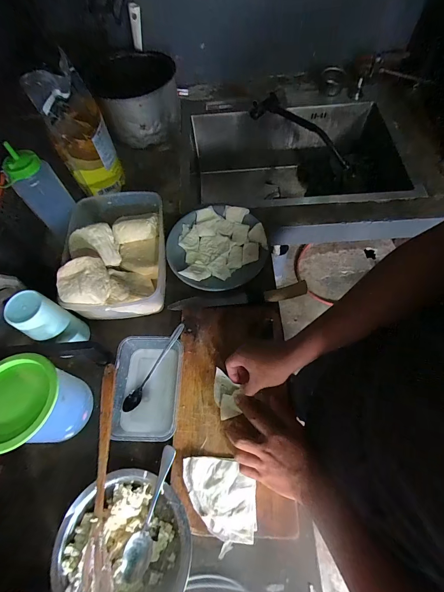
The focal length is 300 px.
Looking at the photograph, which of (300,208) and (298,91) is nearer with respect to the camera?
(300,208)

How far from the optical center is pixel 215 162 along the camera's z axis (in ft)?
3.412

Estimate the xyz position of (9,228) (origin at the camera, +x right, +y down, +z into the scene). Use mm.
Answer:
(-459, -145, 647)

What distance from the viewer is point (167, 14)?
2.584 ft

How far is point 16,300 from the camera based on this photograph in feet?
1.520

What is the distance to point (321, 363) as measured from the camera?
0.430 m

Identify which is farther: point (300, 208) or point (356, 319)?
point (300, 208)

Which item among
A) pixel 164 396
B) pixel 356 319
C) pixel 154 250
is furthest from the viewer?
pixel 154 250

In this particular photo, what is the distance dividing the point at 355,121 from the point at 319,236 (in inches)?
18.22

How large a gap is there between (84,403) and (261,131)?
0.920m

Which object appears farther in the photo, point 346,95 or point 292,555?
point 346,95

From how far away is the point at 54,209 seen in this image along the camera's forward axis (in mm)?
611

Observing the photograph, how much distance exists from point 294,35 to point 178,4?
34.0cm

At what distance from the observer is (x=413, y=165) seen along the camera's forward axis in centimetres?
78.8

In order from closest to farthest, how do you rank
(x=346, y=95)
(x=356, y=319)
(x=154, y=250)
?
(x=356, y=319) < (x=154, y=250) < (x=346, y=95)

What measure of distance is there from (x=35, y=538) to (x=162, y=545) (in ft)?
0.651

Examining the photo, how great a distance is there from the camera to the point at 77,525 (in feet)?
1.402

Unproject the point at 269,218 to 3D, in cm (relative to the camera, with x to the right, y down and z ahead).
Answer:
(11.4, -18.4, 71.7)

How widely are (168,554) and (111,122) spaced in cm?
88.0

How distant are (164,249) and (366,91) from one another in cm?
79.5

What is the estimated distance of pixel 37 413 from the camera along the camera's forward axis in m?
0.397

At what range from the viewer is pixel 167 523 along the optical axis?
442 millimetres

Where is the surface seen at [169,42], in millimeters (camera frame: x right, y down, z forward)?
(-154, -744, 883)
